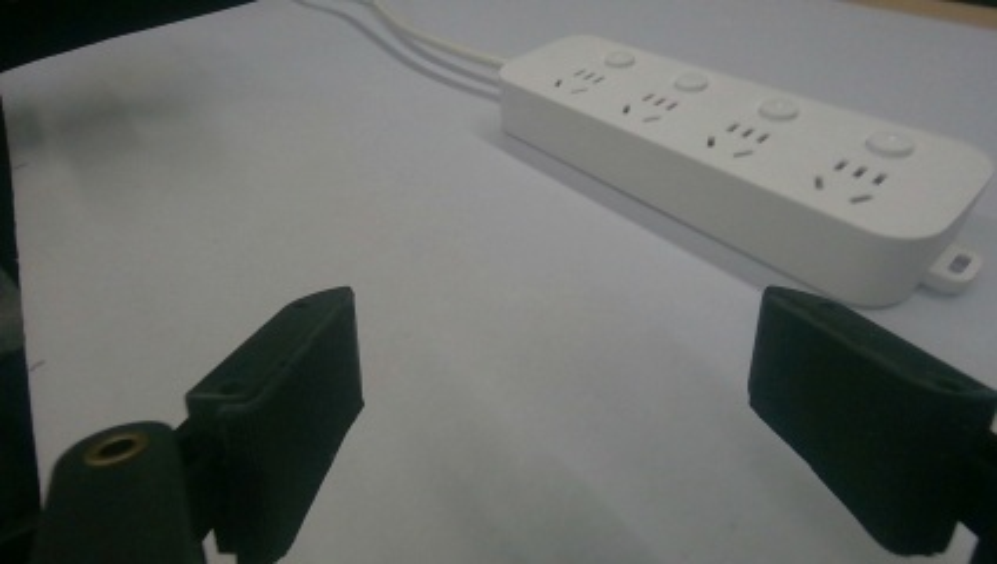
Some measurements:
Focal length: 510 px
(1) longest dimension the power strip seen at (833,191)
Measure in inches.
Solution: That's around 7 inches.
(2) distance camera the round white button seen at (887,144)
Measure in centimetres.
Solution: Roughly 18 centimetres.
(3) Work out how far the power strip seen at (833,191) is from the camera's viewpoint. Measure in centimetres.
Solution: About 17 centimetres from the camera.
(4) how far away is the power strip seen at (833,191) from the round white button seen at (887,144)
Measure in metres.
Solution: Roughly 0.04 metres.
